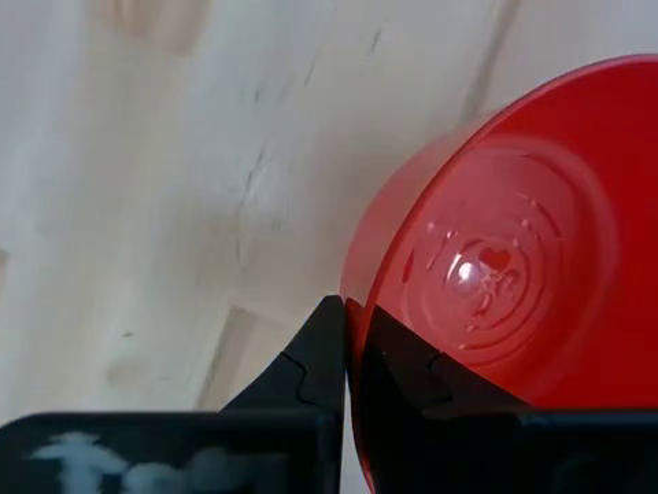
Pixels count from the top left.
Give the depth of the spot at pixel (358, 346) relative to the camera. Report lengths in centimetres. 9.0 cm
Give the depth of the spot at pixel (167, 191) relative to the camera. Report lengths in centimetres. 16.5 cm
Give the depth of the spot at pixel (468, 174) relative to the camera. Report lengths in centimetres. 13.0 cm
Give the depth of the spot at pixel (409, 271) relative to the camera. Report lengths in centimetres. 13.5 cm
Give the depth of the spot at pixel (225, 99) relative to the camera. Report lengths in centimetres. 16.0 cm
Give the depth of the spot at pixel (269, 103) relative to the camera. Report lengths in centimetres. 16.1 cm
